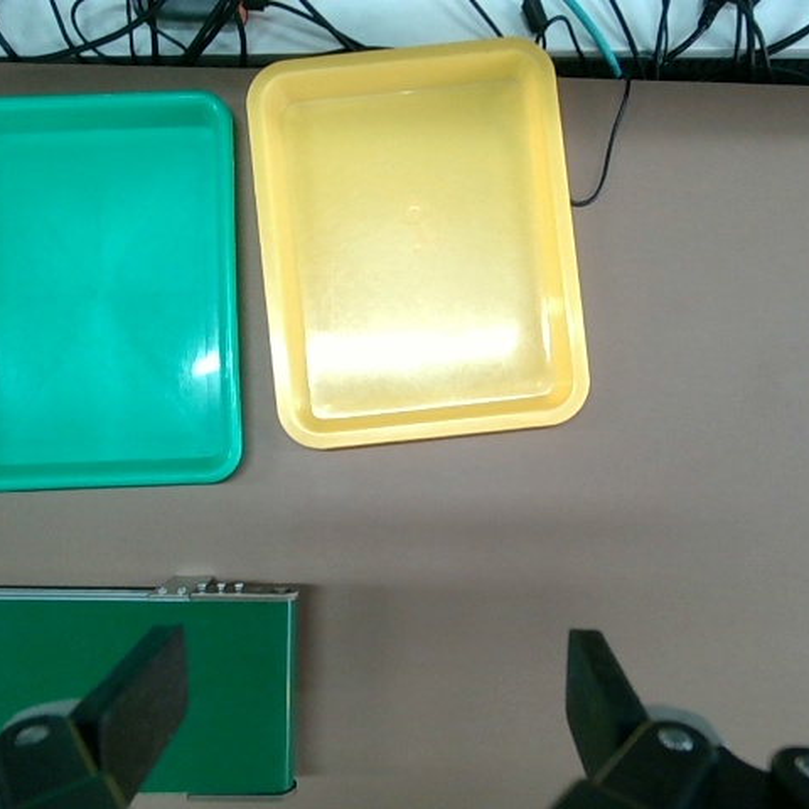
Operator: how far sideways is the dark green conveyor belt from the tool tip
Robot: From here, 25.0 cm to the left.
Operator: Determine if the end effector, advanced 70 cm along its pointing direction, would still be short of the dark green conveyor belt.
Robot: No
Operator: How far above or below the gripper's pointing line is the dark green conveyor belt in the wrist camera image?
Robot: Nudge it 18.5 cm down.
